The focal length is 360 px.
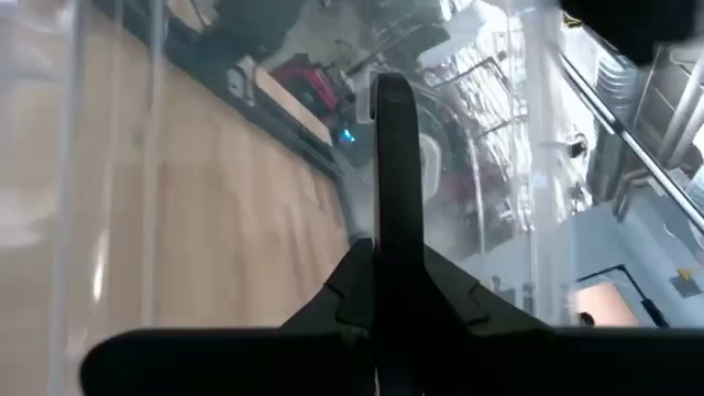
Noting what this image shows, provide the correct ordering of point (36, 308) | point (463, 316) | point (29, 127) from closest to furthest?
point (463, 316), point (36, 308), point (29, 127)

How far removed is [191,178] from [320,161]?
0.362 meters

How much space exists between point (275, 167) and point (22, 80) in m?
0.336

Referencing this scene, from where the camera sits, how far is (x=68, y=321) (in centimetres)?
23.7

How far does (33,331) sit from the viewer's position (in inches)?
8.60

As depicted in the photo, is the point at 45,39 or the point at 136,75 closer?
the point at 45,39

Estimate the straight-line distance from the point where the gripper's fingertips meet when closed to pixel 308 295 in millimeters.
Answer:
420

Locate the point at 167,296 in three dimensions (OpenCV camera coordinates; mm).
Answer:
(-160, 88, 310)

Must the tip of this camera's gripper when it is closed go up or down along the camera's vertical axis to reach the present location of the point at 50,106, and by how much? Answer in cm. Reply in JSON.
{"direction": "up", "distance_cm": 9.2}

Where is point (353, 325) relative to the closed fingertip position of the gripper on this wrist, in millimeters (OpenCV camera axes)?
(-10, 3, -51)

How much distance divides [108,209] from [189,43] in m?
0.300

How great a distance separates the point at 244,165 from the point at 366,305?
1.555 feet

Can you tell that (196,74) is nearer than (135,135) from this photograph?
No

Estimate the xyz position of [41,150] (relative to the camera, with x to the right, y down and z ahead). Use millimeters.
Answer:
(-237, -34, 271)

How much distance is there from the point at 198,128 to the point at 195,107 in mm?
34

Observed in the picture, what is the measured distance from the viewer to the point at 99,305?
25.8 cm

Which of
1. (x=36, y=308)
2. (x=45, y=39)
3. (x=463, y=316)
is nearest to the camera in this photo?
(x=463, y=316)

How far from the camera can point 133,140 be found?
353 millimetres

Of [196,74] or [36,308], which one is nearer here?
[36,308]

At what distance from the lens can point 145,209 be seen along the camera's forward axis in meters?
0.330

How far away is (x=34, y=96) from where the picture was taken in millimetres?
285

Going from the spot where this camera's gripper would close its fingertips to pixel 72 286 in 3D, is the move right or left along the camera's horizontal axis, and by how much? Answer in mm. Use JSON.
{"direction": "left", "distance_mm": 206}

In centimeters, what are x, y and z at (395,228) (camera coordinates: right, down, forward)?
(1.0, 0.7, 8.1)

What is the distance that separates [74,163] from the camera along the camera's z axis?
0.289 m

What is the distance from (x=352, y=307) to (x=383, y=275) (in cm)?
1.8

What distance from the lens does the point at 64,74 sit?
0.318 m

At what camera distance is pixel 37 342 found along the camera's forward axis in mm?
218
